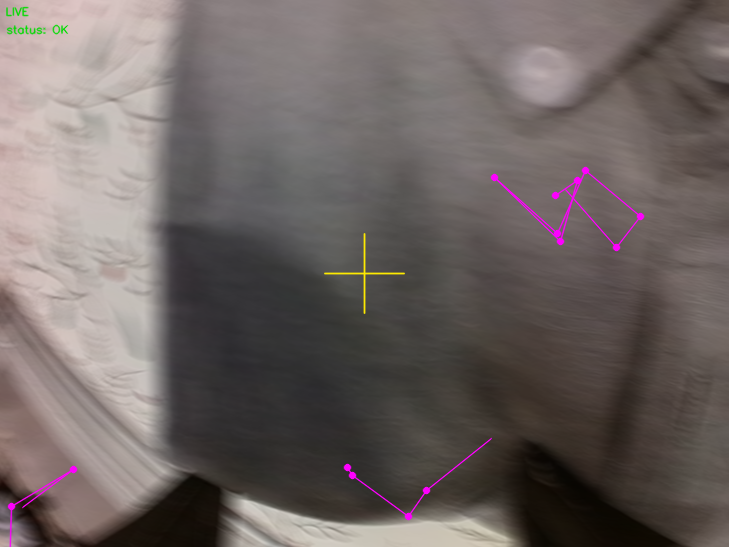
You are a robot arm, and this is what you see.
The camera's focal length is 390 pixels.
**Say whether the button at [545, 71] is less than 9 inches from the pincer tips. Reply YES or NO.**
YES

